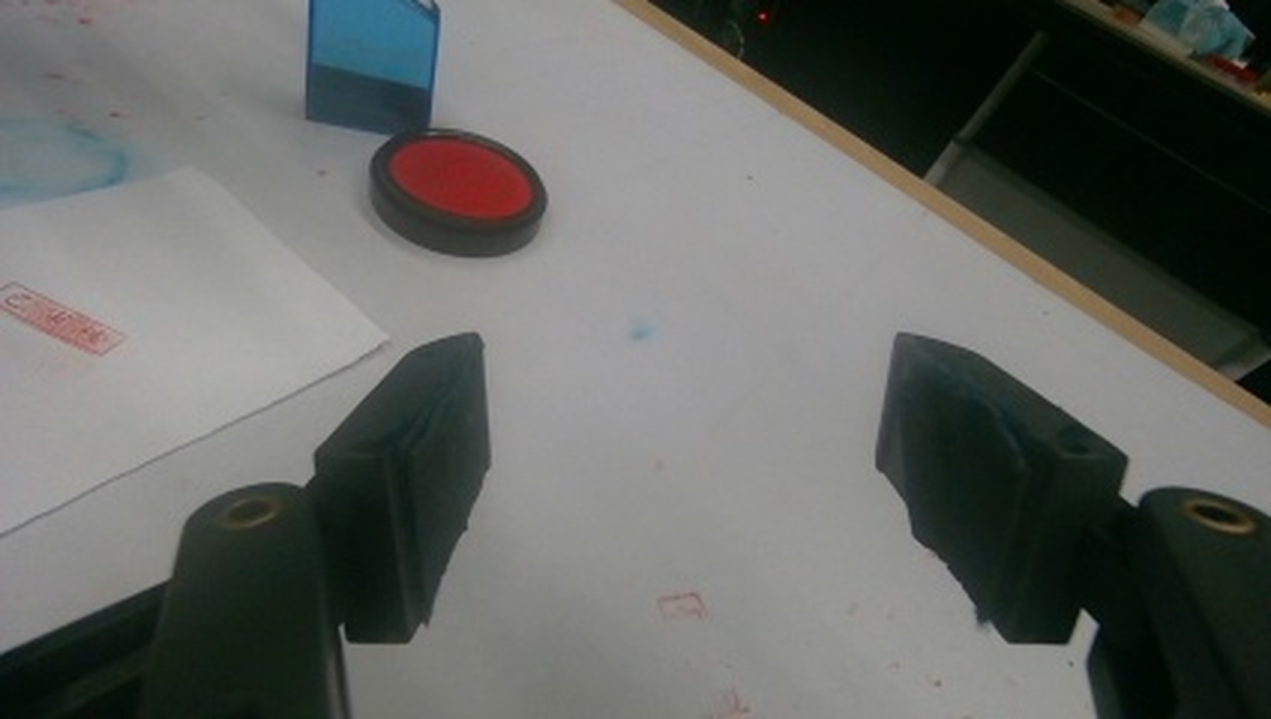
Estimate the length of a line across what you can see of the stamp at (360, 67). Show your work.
Actual size ~ 4.8 cm
Edge pixels: (307, 67), (433, 67)
Size in the image = 433 - 307 = 126 px
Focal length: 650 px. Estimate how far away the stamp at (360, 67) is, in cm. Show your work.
Distance = focal length * actual size / size in the image = 650 * 4.8 / 126 = 24.8 cm
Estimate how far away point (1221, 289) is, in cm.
130.4
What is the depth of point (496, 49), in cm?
37.2
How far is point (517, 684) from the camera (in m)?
0.152
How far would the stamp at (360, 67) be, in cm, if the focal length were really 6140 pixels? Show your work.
Distance = focal length * actual size / size in the image = 6140 * 4.8 / 126 = 233.9 cm
